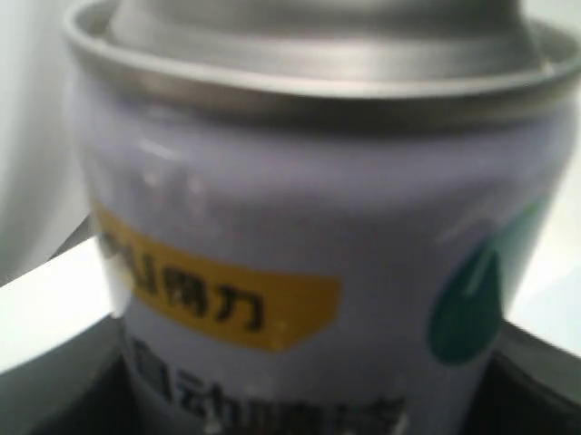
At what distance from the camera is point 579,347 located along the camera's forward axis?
249 millimetres

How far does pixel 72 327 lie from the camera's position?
43.7cm

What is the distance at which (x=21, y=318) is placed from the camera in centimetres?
47.8
